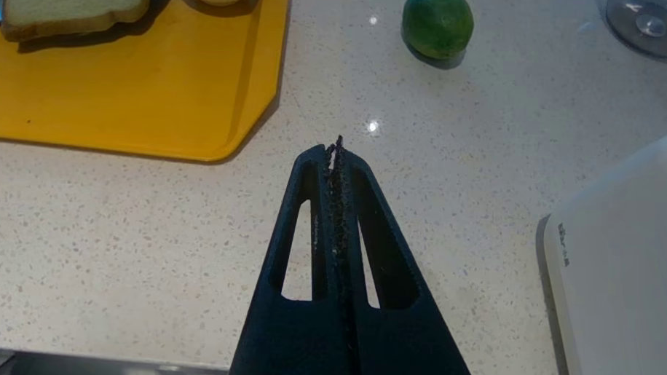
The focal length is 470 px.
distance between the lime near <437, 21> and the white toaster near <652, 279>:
0.278 meters
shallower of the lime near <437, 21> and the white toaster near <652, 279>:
the white toaster
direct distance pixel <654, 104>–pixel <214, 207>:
0.460 meters
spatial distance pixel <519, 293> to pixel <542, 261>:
0.038 meters
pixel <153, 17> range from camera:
0.475 meters
